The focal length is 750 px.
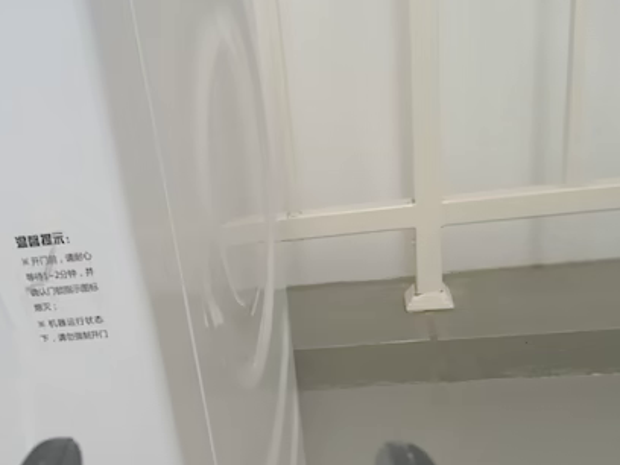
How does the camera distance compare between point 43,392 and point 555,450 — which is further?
point 555,450

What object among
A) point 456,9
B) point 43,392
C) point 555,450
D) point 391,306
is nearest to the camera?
point 43,392

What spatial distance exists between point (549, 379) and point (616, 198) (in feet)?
0.794

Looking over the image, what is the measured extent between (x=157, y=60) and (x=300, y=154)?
2.365 ft

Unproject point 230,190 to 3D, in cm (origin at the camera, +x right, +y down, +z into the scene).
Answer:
(-4.4, -2.3, 41.3)

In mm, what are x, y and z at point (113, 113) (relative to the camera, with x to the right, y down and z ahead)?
(-66, -40, 252)

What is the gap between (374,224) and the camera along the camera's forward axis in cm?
102.0

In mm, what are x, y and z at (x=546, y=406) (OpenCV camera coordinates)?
(285, 212, 925)

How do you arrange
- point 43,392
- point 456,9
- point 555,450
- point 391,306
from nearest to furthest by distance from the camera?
point 43,392, point 555,450, point 456,9, point 391,306

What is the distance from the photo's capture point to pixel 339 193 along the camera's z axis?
3.382ft

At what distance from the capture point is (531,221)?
1104mm

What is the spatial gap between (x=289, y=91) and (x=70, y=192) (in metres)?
0.746

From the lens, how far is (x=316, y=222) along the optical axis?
1.018 meters

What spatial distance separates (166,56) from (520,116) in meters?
0.767

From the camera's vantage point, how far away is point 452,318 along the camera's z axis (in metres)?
1.035

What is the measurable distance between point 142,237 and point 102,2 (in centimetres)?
8.0

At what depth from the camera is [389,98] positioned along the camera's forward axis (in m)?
0.986

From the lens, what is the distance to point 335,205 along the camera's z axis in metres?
1.040

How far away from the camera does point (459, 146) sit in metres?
1.015

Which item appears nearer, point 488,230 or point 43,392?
point 43,392

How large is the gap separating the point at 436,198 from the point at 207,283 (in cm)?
69.5

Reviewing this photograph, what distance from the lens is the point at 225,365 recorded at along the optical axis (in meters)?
0.376
